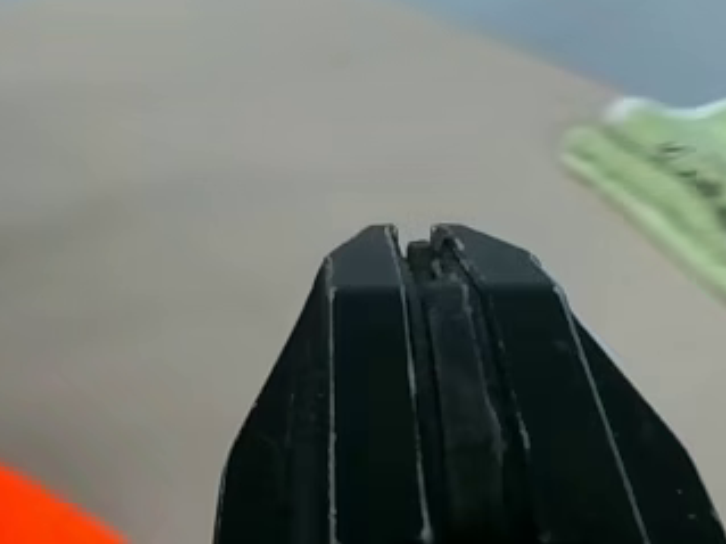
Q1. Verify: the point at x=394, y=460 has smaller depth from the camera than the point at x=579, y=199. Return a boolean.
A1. True

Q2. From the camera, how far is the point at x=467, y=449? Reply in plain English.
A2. The depth at the point at x=467, y=449 is 64 millimetres.

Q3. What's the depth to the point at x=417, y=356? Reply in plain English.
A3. The point at x=417, y=356 is at a depth of 70 millimetres.

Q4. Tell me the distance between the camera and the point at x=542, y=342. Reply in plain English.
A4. The point at x=542, y=342 appears at a camera distance of 72 millimetres.

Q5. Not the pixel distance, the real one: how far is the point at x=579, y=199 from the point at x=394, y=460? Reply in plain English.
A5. The direct distance between the point at x=579, y=199 and the point at x=394, y=460 works out to 429 millimetres.

